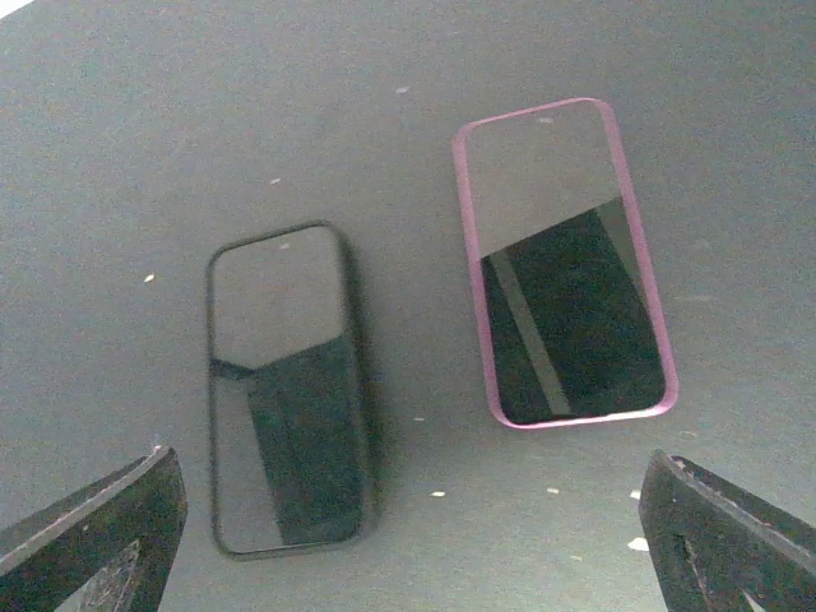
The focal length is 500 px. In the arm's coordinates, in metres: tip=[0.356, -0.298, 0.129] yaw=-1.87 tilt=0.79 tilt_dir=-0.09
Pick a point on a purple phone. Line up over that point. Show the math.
Purple phone: pixel (574, 337)
Where the gripper would land: (474, 480)
Gap right in the image: about 0.045 m
Gap up in the image: about 0.058 m
Image right, in the arm's axes = (cos(yaw), sin(yaw)) = (cos(-1.87), sin(-1.87)) = (-0.295, -0.956)
Image up, in the arm's axes = (-sin(yaw), cos(yaw)) = (0.956, -0.295)
Move = gap right * image right + gap up * image up = 0.045 * (-0.295, -0.956) + 0.058 * (0.956, -0.295) = (0.042, -0.060) m
New position = tip + move = (0.356, -0.298) + (0.042, -0.060) = (0.398, -0.358) m
Distance to move = sqrt(0.042^2 + (-0.060)^2) = 0.073 m
Lined up already (within 0.02 m)? 0.073 >= 0.02, so no
